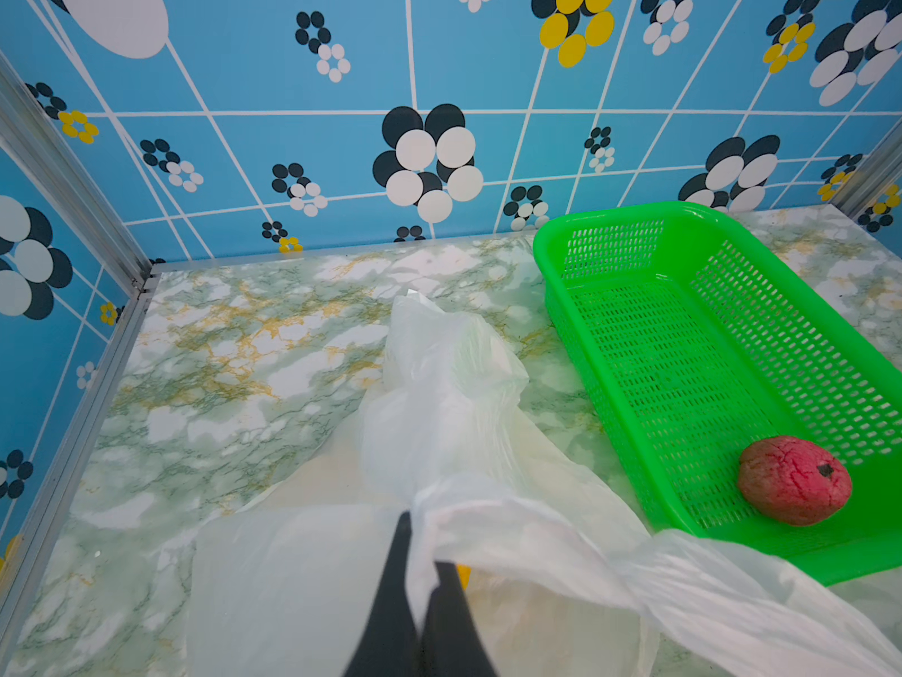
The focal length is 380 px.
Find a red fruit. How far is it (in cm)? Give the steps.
Position in the image: (794, 480)
Edges: (780, 521), (807, 441)
Span in pixels = √((807 - 780)² + (521 - 441)²) = 84 px
True span ≈ 7.0 cm
Distance from the camera = focal length × true span / span in pixels = 380 × 7.0 / 84 = 31.7 cm
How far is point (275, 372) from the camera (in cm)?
46.1
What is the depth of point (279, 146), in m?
0.497
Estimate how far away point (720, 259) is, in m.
0.473
